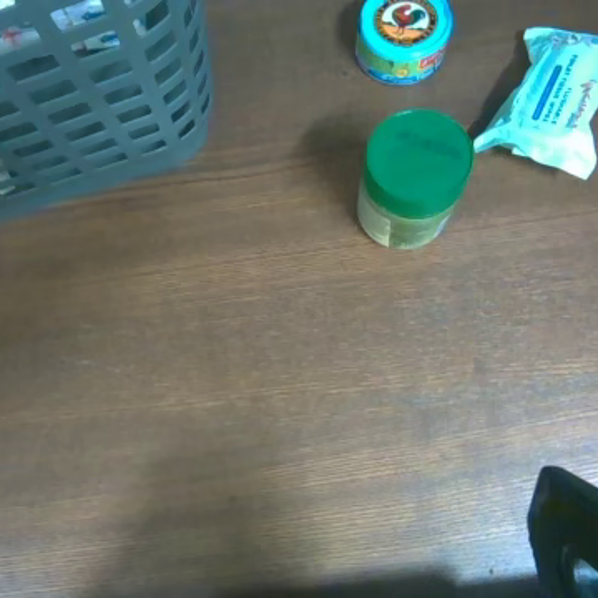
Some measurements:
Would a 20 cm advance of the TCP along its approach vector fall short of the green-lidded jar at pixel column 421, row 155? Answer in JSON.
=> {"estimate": true}
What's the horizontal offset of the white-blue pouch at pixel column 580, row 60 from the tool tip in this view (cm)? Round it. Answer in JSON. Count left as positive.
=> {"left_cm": -24}
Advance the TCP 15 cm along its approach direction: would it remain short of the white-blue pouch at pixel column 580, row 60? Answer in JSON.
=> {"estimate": true}
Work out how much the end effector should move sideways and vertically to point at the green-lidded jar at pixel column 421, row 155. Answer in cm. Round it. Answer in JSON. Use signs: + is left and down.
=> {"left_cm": -10, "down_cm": -1}
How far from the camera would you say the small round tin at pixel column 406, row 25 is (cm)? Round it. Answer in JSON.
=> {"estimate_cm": 43}
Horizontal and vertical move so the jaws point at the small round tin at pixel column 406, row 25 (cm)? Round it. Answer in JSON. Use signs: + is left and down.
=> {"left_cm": -12, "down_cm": -9}
